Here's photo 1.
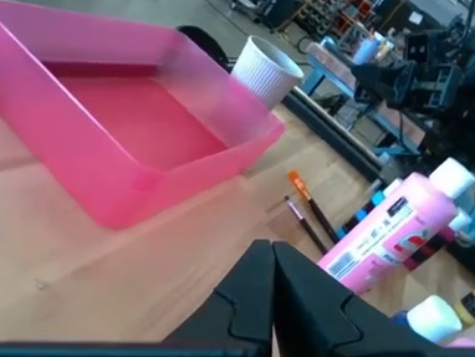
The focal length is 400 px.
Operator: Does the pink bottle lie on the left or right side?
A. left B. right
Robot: B
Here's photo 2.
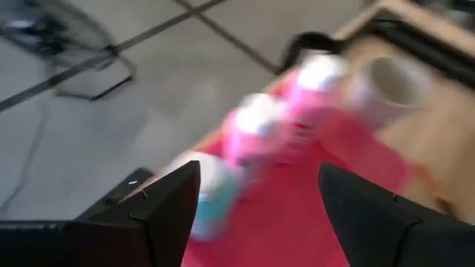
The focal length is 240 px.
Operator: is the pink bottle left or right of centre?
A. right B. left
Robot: A
